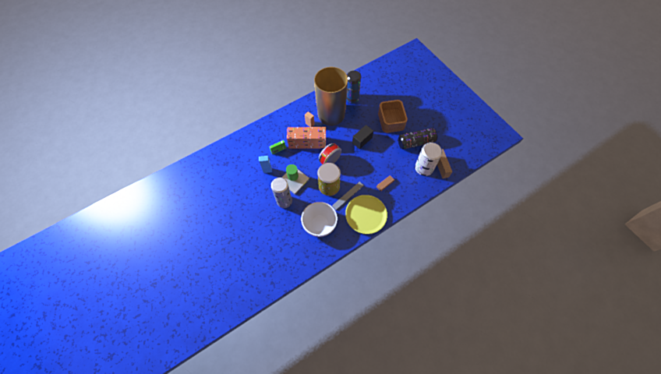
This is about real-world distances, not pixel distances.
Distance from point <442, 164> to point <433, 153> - 9.5 cm
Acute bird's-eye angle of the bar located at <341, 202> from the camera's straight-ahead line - 48 degrees
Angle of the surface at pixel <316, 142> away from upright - 1 degree
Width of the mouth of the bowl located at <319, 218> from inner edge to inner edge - 11.0 cm
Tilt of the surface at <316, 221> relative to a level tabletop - 1 degree
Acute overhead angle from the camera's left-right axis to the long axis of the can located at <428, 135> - 14 degrees
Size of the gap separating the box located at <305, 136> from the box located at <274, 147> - 1.0 cm
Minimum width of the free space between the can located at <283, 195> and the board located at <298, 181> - 1.5 cm
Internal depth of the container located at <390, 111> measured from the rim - 4.7 cm
